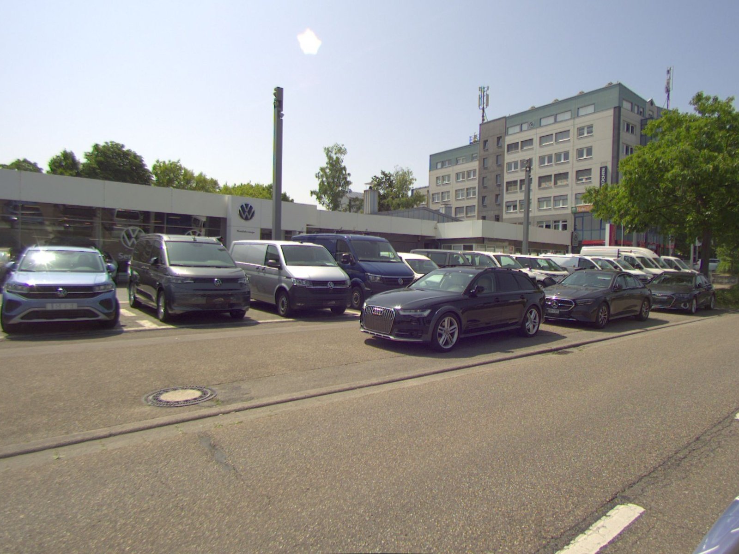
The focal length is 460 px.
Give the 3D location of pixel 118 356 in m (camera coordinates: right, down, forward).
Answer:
(-3.75, 1.14, 6.97)

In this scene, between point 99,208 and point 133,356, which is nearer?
point 133,356

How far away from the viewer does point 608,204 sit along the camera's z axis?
2444 cm

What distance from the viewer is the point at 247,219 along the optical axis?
23905 mm

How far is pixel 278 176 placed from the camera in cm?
1689

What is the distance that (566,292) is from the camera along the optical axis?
11850 mm

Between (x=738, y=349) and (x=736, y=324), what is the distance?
4.91 meters

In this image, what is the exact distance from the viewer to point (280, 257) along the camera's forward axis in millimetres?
12062

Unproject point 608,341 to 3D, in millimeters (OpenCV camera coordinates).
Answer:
(5219, 1360, 9907)

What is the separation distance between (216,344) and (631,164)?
19091 mm

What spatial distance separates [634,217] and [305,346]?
1833cm

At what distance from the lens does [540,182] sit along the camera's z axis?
66.8m

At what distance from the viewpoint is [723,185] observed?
21.8 m

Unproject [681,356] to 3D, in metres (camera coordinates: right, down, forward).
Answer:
(5.51, 1.35, 7.98)

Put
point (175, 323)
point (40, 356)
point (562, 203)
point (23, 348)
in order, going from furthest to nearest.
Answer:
1. point (562, 203)
2. point (175, 323)
3. point (23, 348)
4. point (40, 356)

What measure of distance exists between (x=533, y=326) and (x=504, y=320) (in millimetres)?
1347

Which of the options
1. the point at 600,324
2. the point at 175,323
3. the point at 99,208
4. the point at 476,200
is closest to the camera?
the point at 175,323

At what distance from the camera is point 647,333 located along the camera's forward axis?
11167 millimetres

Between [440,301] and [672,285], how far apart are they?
41.6 ft

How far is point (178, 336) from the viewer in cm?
864

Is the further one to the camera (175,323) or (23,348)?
(175,323)

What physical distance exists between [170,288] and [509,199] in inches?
2668

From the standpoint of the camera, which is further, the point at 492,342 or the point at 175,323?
the point at 175,323
